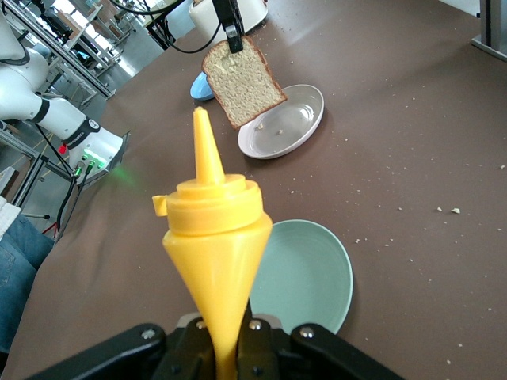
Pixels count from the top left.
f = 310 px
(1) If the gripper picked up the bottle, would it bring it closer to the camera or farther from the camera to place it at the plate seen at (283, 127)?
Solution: Farther.
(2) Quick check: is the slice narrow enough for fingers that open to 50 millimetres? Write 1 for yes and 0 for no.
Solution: 0
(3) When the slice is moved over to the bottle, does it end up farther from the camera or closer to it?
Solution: Closer.
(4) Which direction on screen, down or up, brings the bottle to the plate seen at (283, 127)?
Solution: Up.
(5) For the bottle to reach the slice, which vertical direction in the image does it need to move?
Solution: Up.
